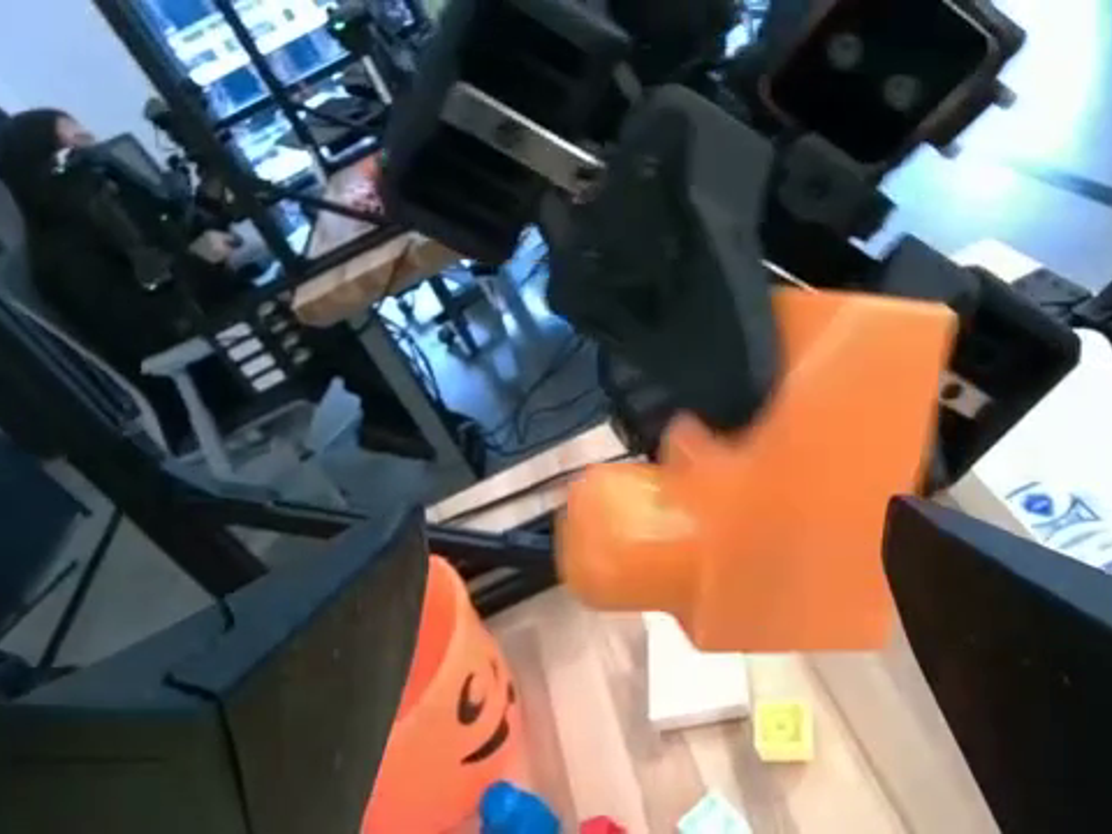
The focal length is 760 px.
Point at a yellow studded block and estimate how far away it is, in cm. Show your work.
Location: (781, 717)
Opposite edges: (783, 703), (783, 761)
Size in the image = 761 - 703 = 58 px
Actual size ≈ 3.4 cm
Distance from the camera = focal length * actual size / size in the image = 760 * 3.4 / 58 = 44.6 cm
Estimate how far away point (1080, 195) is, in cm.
228.3
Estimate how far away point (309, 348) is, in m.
1.681
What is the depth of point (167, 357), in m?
1.715
